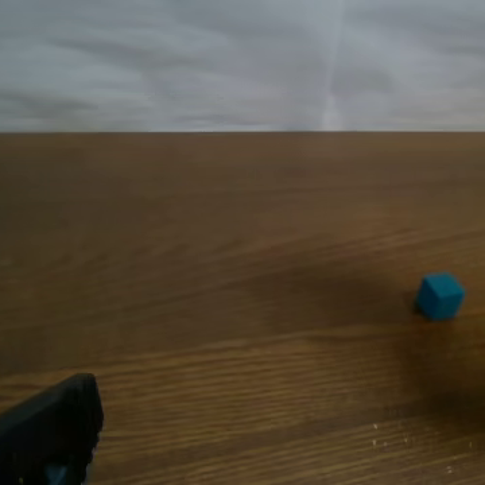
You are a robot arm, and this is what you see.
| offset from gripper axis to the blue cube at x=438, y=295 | Right: 0.094 metres, then down: 0.122 metres. |
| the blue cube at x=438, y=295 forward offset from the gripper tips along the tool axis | 0.233 metres. |
